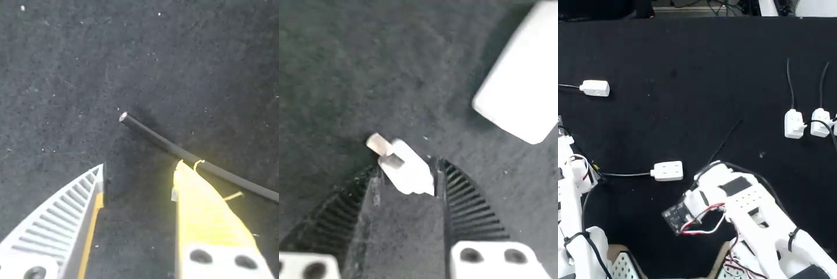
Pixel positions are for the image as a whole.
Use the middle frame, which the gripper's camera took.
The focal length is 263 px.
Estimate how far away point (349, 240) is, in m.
0.08
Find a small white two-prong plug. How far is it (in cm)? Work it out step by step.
Location: (407, 167)
Endpoints: (389, 178), (415, 153)
Size in the image = √((415 - 389)² + (178 - 153)²) = 36 px
Actual size ≈ 1.6 cm
Depth = focal length × actual size / size in the image = 263 × 1.6 / 36 = 11.7 cm
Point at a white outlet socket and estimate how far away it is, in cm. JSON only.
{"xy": [533, 78], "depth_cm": 10.3}
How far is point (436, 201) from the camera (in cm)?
14.5
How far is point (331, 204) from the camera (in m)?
0.10
